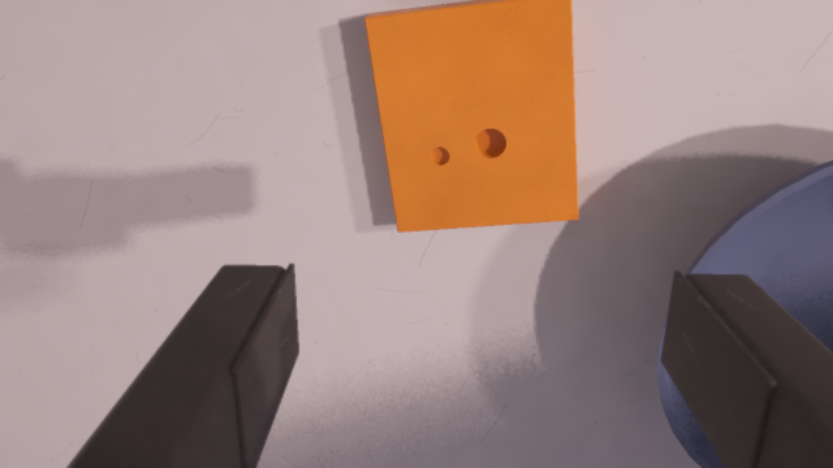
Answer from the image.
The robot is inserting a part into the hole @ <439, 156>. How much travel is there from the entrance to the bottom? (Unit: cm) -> 0.4
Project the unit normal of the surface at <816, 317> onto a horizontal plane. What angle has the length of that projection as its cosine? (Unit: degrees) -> 90
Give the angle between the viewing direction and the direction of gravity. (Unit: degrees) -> 26
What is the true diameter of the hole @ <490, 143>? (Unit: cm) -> 1.2
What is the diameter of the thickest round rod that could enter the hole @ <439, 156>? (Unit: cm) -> 0.8
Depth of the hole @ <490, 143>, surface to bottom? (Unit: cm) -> 0.7
